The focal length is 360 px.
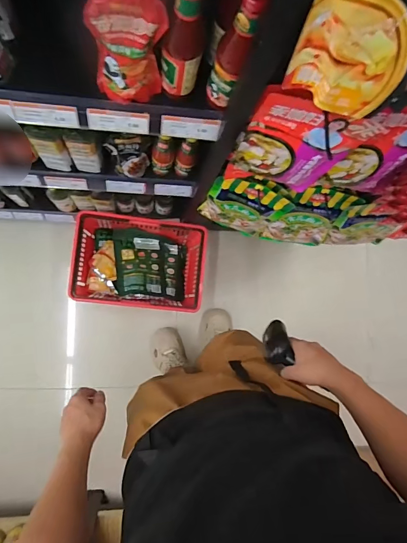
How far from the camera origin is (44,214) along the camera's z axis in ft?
3.90

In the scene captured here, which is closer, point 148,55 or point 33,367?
point 148,55

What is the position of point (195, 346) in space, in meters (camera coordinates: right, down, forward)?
(-0.032, 0.286, 1.354)

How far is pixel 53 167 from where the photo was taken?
2.705 ft

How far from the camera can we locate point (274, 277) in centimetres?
148.2

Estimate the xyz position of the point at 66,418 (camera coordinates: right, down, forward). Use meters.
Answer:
(-0.235, 0.252, 0.598)

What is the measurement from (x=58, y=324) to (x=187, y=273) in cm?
131.1

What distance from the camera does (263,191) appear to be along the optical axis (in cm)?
79.5

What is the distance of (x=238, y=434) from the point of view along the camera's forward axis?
0.43 metres

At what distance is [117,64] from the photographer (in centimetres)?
49.9

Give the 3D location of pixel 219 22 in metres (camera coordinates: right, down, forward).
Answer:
(0.021, -0.333, 0.501)

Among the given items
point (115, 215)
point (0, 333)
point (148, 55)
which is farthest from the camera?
point (0, 333)

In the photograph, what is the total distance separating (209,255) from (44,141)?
787mm

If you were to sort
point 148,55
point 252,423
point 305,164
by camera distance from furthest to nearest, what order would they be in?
point 305,164 → point 148,55 → point 252,423

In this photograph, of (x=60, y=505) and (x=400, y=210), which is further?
(x=400, y=210)

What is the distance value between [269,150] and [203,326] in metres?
0.86

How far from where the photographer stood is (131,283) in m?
1.19

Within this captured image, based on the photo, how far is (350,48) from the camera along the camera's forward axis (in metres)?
0.37

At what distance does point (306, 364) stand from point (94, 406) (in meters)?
0.37

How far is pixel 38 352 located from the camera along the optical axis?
203.4cm

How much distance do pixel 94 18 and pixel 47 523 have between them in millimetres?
593

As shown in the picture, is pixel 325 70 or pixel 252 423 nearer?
pixel 325 70

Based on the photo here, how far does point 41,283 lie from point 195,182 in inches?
57.45
